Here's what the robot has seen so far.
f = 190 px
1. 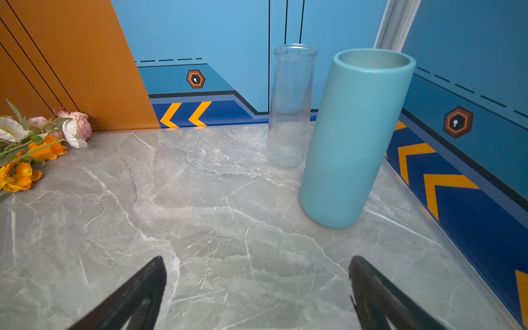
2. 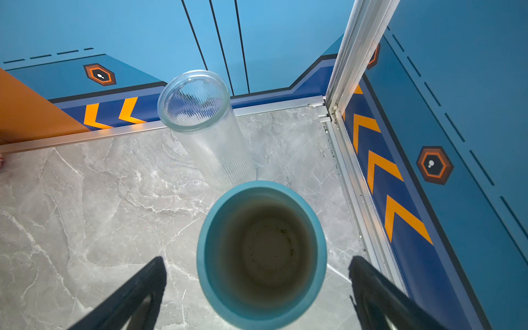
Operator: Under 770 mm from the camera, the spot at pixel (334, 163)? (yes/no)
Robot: yes
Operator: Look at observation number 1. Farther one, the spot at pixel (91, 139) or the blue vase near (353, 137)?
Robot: the spot at pixel (91, 139)
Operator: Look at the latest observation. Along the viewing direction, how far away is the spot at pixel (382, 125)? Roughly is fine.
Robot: 310 mm
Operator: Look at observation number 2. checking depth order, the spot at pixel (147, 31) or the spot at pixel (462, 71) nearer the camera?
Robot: the spot at pixel (462, 71)
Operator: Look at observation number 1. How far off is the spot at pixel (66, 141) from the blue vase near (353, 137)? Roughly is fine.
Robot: 654 mm
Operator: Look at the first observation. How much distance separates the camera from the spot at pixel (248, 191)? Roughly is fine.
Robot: 344 mm
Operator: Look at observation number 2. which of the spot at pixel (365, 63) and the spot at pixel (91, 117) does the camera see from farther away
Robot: the spot at pixel (91, 117)
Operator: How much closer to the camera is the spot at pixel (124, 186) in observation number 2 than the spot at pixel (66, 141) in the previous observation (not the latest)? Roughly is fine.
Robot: 113 mm
